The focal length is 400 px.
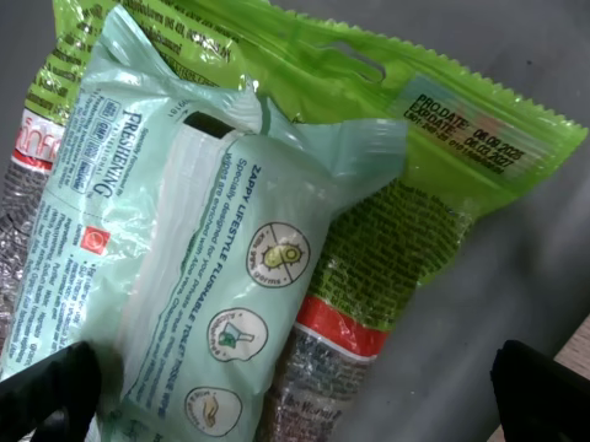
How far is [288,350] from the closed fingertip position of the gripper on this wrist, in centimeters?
1.2

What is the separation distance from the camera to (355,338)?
0.106 metres

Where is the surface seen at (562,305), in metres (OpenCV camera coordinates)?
(0.083, 0.026, 0.121)

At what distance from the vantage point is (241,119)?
3.37 inches

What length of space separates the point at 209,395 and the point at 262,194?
4.4cm

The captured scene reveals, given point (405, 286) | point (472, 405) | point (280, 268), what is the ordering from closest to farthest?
point (280, 268)
point (405, 286)
point (472, 405)

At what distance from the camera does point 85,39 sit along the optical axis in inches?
4.19

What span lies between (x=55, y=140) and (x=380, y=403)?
0.135 metres

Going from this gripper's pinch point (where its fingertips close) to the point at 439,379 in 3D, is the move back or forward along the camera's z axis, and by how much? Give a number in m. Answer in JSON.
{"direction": "forward", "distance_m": 0.043}

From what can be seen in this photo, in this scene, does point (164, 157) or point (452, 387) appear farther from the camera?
point (452, 387)

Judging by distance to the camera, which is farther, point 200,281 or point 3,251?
point 3,251

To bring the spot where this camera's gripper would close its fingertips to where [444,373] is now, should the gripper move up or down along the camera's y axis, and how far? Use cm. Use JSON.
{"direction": "down", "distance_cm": 1.9}

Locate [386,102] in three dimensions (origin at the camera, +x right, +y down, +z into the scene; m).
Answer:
(0.025, -0.032, 0.108)

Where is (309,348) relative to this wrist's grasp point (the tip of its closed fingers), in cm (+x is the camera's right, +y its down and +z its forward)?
(0.4, 0.0, 1.1)

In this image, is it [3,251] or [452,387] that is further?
[452,387]

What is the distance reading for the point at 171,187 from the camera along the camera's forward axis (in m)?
0.084

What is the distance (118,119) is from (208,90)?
2.1cm

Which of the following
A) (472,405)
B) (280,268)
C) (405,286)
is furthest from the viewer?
(472,405)

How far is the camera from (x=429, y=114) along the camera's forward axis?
0.344 ft

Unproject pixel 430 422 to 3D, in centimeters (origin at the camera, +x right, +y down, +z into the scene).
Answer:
(4.8, 7.2, 14.0)

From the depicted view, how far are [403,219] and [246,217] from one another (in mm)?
45

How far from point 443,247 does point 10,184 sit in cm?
12.6

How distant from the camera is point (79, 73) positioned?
0.351 feet

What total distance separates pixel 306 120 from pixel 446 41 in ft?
0.162

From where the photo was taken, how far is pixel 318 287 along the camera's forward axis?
10.4 centimetres

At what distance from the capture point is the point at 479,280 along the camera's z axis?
0.130 m

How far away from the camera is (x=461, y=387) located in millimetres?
136
